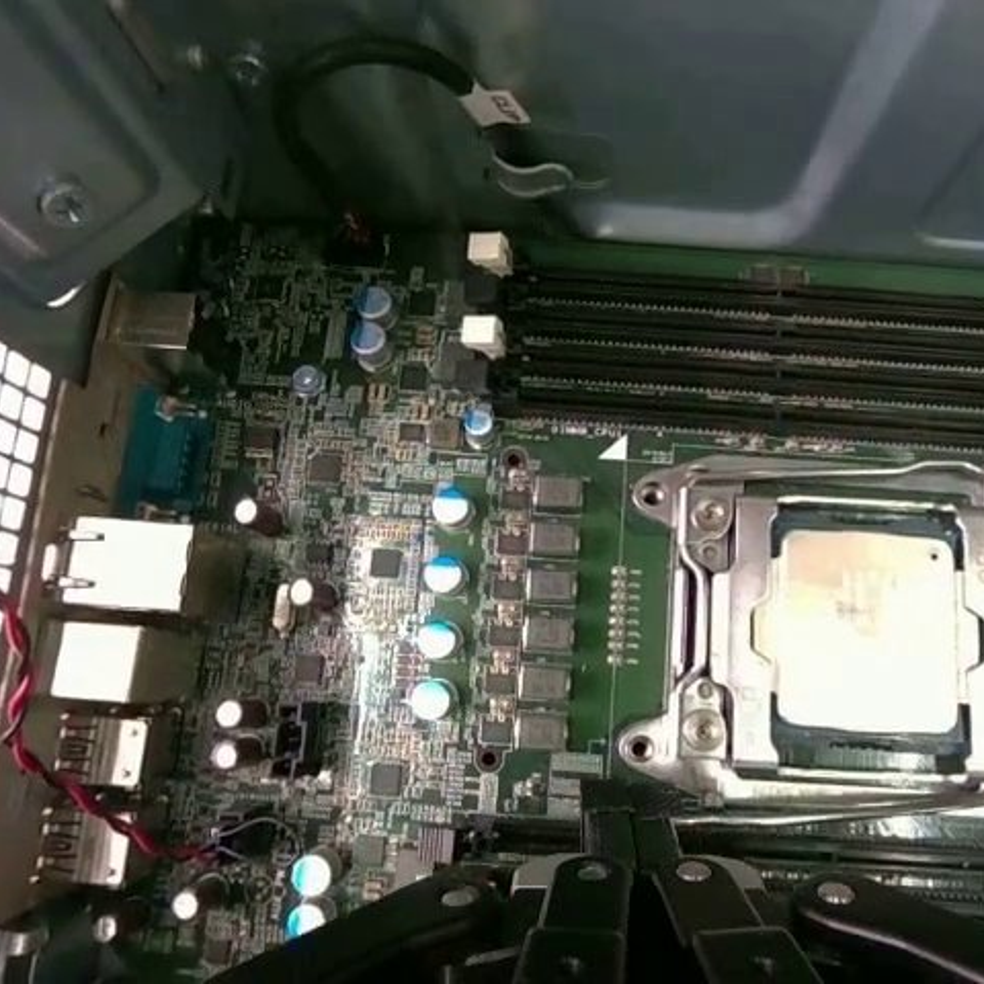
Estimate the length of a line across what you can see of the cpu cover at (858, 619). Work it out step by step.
Physical size ≈ 7.6 cm
Edge pixels: (853, 819), (863, 468)
Size in pixels = sqrt((863 - 853)^2 + (819 - 468)^2) = 351 px
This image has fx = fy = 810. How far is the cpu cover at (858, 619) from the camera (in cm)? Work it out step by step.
Depth = focal length * physical size / size in pixels = 810 * 7.6 / 351 = 17.5 cm
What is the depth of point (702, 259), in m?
0.20
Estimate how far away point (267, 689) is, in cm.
17.5
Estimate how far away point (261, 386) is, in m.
0.19
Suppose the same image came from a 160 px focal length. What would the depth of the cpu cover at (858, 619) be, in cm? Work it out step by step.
Depth = focal length * physical size / size in pixels = 160 * 7.6 / 351 = 3.5 cm
